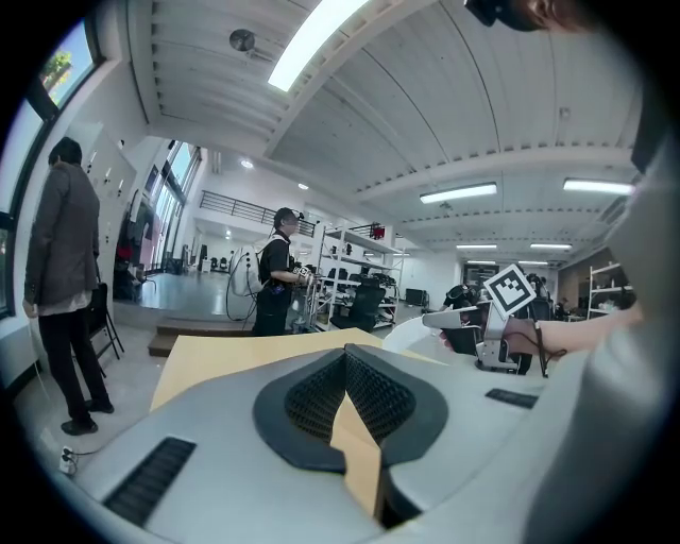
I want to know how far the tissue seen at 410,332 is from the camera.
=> 1.0 ft
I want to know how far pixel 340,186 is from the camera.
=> 9.6 ft
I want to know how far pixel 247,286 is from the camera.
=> 4.0 ft
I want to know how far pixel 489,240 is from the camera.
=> 13.1 ft
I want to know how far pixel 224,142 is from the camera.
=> 5.1 ft
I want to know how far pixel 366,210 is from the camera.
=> 11.6 ft
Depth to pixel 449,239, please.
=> 15.5 ft
